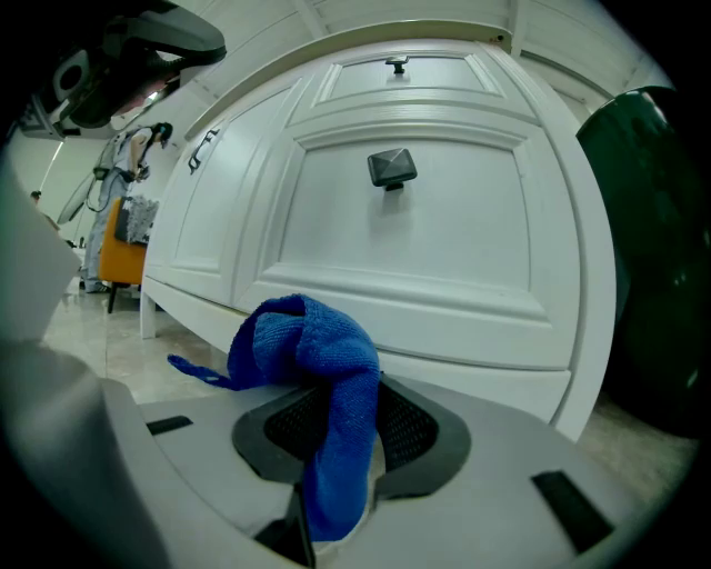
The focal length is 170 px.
Question: Need depth of the surface at <398, 387> from the camera.
[A] 13.3 centimeters
[B] 8.0 centimeters
Answer: [B]

Question: The surface at <258, 211> or the blue cloth located at <316, 367>: which one is farther away from the camera?
[A] the blue cloth located at <316, 367>
[B] the surface at <258, 211>
Answer: [B]

Question: From the camera's point of view, which is nearer: the surface at <287, 142> or the black knob located at <392, 169>?
[A] the black knob located at <392, 169>
[B] the surface at <287, 142>
Answer: [A]

Question: Please tell me the depth of the surface at <207, 311> as seen from the camera.
[A] 46.9 centimeters
[B] 16.8 centimeters
[C] 28.0 centimeters
[D] 10.0 centimeters
Answer: [B]

Question: camera to the surface at <503, 282> distance pls
[A] 8.9 centimeters
[B] 18.0 centimeters
Answer: [A]

Question: Which one is closer to the lens, the surface at <371, 408> or the surface at <388, 316>, in this image?
[A] the surface at <388, 316>
[B] the surface at <371, 408>
Answer: [B]

